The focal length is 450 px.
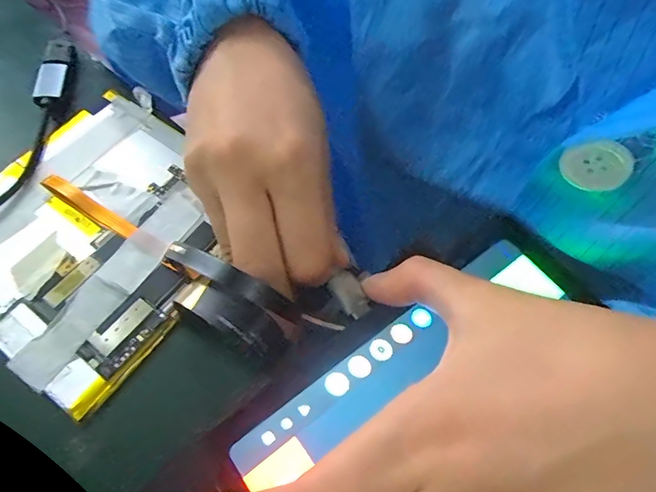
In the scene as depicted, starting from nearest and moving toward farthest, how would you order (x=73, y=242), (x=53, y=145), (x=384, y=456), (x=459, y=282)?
(x=384, y=456)
(x=459, y=282)
(x=73, y=242)
(x=53, y=145)

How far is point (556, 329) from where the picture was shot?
12.9cm

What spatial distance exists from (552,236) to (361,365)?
89 mm

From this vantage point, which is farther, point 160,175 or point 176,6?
point 160,175

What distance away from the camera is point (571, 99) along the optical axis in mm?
152

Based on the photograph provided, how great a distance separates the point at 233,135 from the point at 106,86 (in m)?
0.142

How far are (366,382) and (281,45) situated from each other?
0.449 feet

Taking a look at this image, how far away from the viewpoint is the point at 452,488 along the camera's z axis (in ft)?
0.364

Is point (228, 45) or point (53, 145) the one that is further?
point (53, 145)

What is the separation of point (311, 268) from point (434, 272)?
0.141 feet

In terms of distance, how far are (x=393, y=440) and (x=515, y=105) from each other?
129 millimetres

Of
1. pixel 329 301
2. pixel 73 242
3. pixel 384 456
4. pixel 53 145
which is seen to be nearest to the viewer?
pixel 384 456

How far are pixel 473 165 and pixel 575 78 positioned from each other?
55 millimetres

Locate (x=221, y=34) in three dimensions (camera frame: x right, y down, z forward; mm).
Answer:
(-44, -86, 181)

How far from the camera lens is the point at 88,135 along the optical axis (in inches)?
9.11

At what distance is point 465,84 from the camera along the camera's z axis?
0.600 ft

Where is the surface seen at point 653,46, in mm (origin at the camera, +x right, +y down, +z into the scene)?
(86, -53, 124)

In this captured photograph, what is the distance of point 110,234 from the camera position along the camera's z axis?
0.669 feet

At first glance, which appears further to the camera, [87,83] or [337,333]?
[87,83]

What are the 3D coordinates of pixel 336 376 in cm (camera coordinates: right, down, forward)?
(0.3, 4.6, 15.8)

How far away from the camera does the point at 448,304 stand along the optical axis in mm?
150

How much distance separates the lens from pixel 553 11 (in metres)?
0.144

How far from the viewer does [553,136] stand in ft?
0.539
